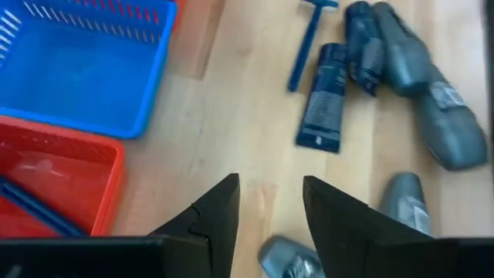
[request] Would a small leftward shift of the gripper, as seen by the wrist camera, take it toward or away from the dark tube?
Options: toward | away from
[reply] away from
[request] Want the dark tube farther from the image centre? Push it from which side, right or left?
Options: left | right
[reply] left
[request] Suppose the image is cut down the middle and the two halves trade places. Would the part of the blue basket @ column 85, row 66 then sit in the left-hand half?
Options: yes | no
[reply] no
